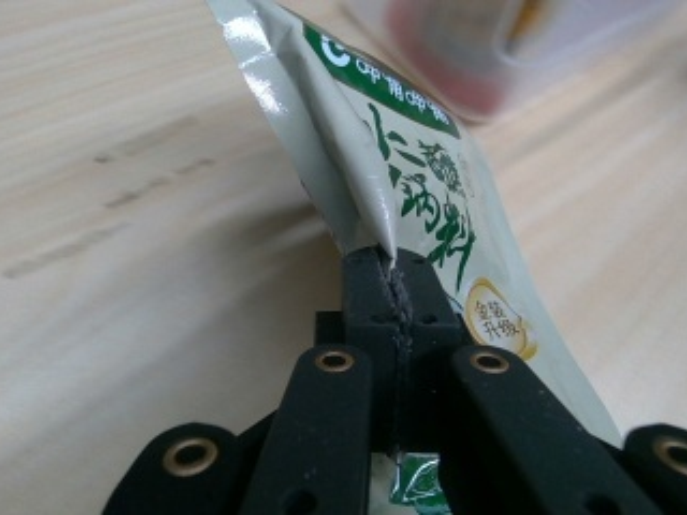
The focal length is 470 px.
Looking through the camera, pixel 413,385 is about 3.2 inches away.
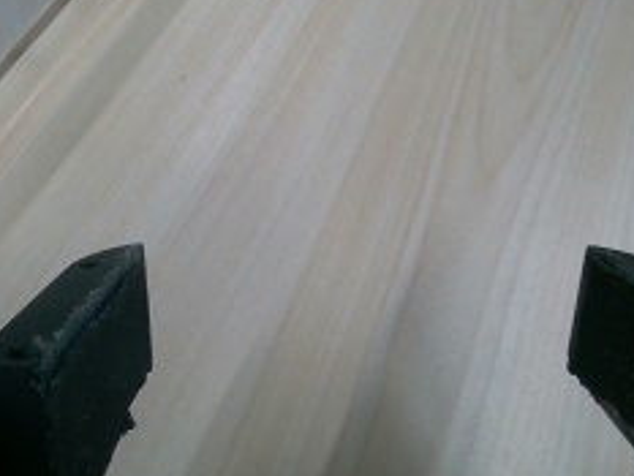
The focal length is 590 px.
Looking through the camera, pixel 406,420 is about 5.3 inches away.
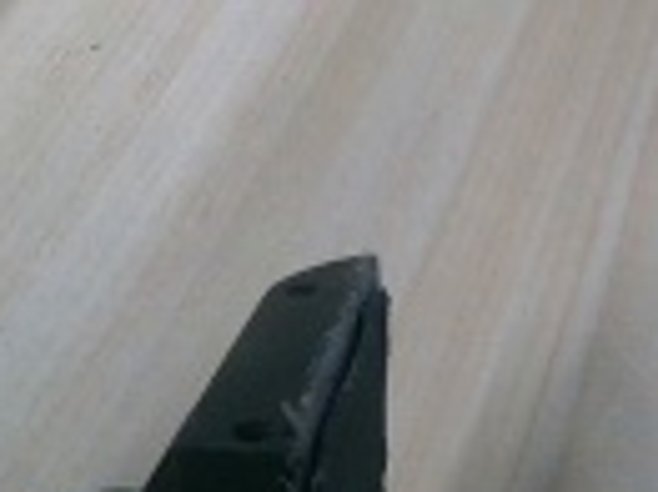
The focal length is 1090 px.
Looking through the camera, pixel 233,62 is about 6.4 inches away.
